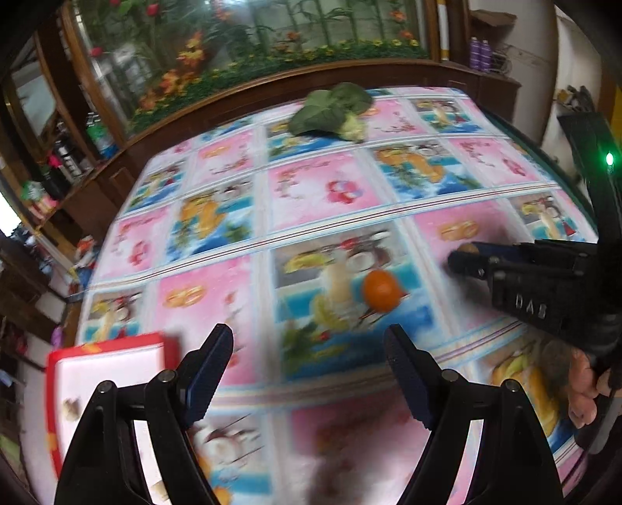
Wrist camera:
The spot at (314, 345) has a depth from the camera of 6.9 inches.
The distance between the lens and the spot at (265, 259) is 9.0 inches.
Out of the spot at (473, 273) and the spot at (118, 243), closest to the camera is the spot at (473, 273).
